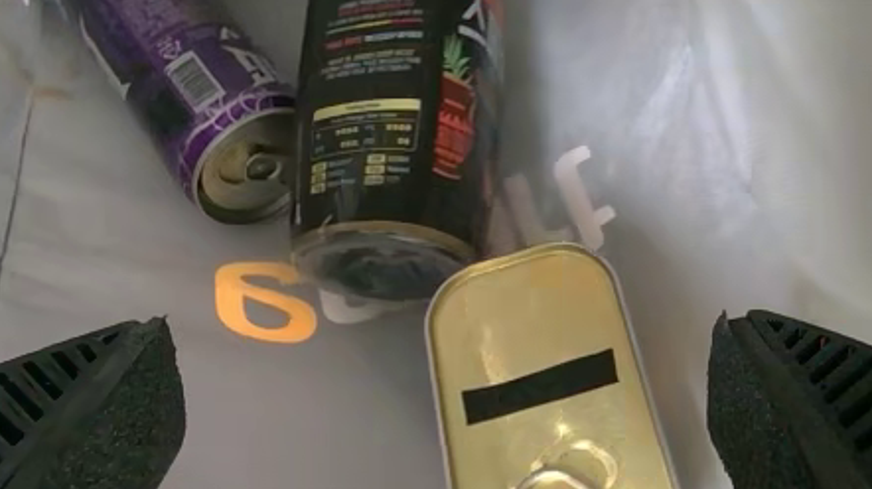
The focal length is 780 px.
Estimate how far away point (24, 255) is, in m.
0.32
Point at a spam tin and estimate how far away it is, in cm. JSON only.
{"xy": [559, 446], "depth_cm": 20.6}
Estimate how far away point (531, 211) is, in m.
0.28
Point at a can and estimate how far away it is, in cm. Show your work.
Location: (166, 40)
Edge pixels: (121, 93), (232, 18)
Size in the image = √((232 - 121)² + (93 - 18)²) = 134 px
Actual size ≈ 5.5 cm
Depth = focal length × actual size / size in the image = 780 × 5.5 / 134 = 32.0 cm
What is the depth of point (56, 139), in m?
0.34
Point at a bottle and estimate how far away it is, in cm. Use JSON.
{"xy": [399, 93], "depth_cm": 24.3}
